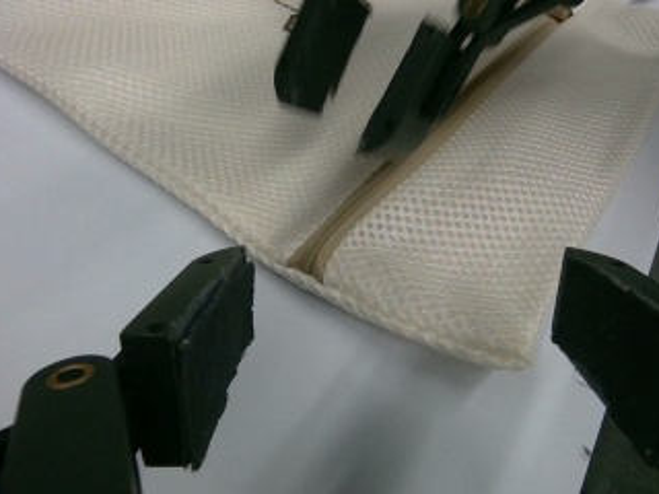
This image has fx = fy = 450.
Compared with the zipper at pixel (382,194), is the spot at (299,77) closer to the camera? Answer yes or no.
yes

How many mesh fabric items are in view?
Just one

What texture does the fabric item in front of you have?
Mesh with small holes

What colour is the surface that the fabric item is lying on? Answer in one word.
White

